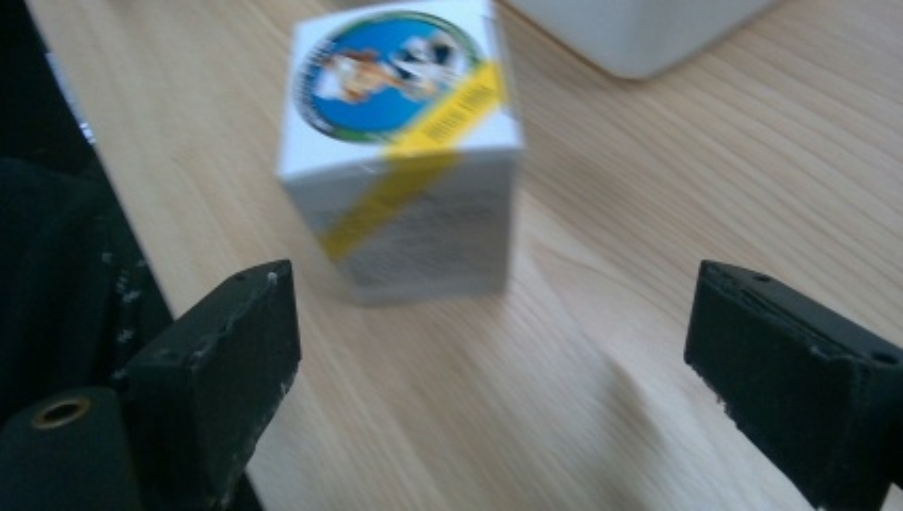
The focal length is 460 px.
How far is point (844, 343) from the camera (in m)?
0.060
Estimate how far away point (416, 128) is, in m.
0.093
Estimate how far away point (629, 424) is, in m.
0.119
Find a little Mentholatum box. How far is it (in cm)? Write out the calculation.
Position in the image: (403, 143)
Edge pixels: (282, 152), (520, 152)
Size in pixels = 520 − 282 = 238 px
Real size ≈ 4.8 cm
Depth = focal length × real size ÷ size in pixels = 460 × 4.8 ÷ 238 = 9.3 cm
